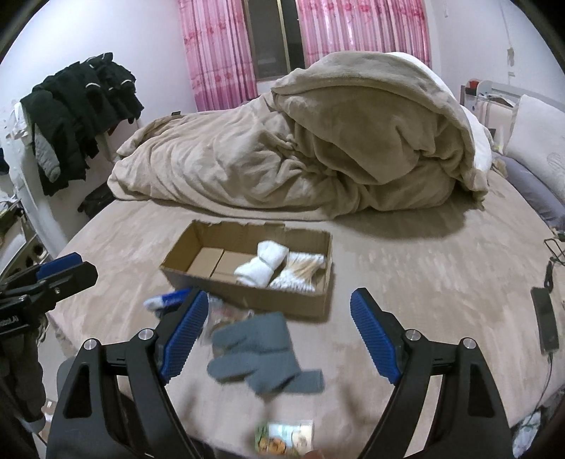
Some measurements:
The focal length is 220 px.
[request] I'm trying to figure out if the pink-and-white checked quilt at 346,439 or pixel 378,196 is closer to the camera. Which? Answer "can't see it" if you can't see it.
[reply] can't see it
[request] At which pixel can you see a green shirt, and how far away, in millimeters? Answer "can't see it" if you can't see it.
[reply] can't see it
[request] Find a beige quilt and give the pixel. Answer "can't see it" if you can't see it.
[reply] 317,151
[request] quick check: the box at 247,296 or pixel 369,392 closer to cam? Answer "can't see it" if you can't see it.
[reply] Closer: pixel 369,392
